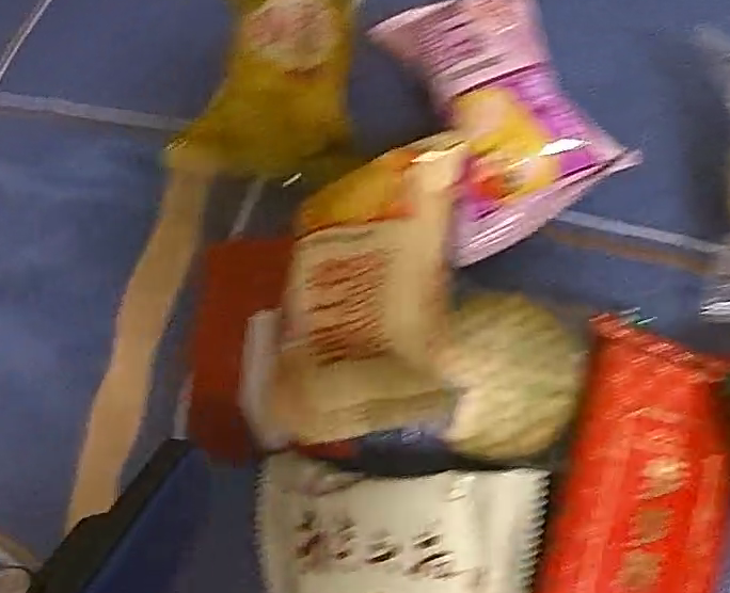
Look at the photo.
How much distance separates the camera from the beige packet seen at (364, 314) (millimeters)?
Approx. 170 millimeters.
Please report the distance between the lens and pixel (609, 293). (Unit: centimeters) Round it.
Approx. 21 centimeters.
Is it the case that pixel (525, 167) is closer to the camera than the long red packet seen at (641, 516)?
No.
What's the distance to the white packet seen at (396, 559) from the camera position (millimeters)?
Approx. 184 millimeters.
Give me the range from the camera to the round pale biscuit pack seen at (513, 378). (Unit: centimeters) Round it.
Approx. 19 centimeters.
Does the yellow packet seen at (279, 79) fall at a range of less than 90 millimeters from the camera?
No.
